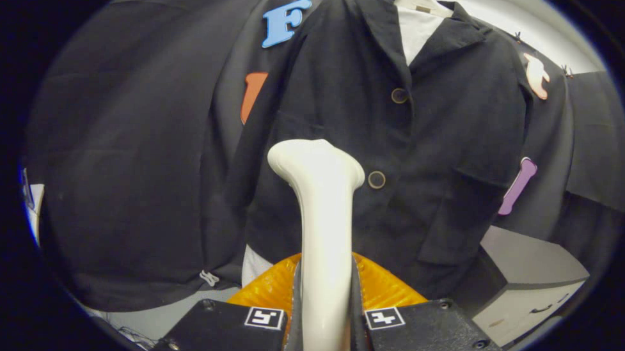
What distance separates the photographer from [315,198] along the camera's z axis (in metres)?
0.14

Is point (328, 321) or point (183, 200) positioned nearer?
point (328, 321)

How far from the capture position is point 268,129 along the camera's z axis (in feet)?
0.97

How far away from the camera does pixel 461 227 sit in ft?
0.74

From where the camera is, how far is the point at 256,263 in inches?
12.00

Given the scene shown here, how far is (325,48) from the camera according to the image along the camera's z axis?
0.26 metres

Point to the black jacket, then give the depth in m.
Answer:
(421,144), 0.237 m

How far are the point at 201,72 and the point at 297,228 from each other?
2.681 feet

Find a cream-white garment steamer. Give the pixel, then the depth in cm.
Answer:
(322, 241), 12.0 cm

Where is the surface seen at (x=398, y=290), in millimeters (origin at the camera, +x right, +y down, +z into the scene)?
(42, 68, 82)

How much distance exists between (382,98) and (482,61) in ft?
0.69

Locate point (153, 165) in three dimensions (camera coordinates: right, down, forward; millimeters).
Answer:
(-653, -45, 651)

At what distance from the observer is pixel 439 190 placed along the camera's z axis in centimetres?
23.4

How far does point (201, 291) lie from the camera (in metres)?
1.02

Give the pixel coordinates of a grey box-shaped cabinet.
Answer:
(522, 284)

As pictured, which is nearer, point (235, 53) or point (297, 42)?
point (297, 42)

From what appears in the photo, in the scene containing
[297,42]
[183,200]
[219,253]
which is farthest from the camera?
[219,253]

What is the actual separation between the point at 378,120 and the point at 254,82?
753 mm

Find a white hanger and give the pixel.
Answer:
(424, 2)

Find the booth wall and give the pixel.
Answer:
[132,150]

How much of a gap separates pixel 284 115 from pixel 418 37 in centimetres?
26.4

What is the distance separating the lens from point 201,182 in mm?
914
